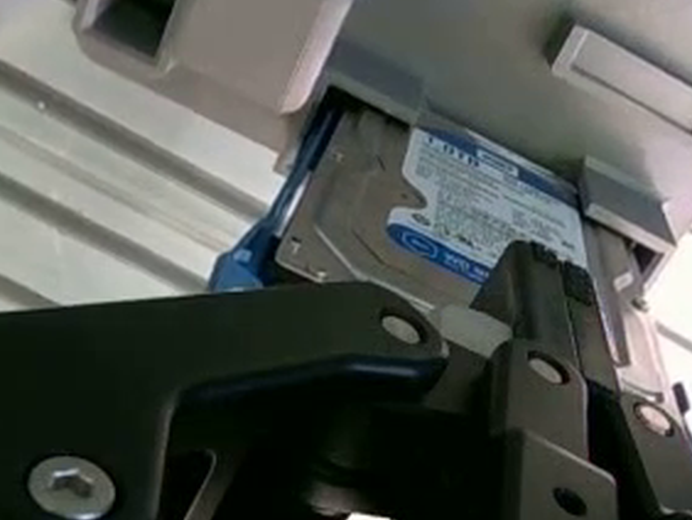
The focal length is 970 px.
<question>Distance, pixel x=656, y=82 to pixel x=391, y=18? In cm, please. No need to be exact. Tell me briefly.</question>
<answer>As the crow flies, pixel x=656, y=82 to pixel x=391, y=18 is 9 cm.</answer>
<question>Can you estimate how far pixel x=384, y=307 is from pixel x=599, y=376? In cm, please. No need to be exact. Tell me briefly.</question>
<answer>Pixel x=599, y=376 and pixel x=384, y=307 are 3 cm apart.</answer>
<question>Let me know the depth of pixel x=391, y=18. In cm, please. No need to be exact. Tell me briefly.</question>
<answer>The camera is separated from pixel x=391, y=18 by 32 cm.</answer>
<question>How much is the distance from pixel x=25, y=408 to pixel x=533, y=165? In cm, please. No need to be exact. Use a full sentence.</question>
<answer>Measured point to point, pixel x=25, y=408 and pixel x=533, y=165 are 26 cm apart.</answer>
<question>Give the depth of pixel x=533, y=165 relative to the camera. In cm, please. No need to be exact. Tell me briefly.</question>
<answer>The distance from the camera to pixel x=533, y=165 is 33 cm.</answer>
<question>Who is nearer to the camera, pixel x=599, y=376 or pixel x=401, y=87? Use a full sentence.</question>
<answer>Looking at pixel x=599, y=376 and pixel x=401, y=87, the camera sits closer to pixel x=599, y=376.</answer>
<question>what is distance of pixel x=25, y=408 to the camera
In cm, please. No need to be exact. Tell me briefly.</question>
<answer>Judging by eye, pixel x=25, y=408 is 8 cm from the camera.</answer>
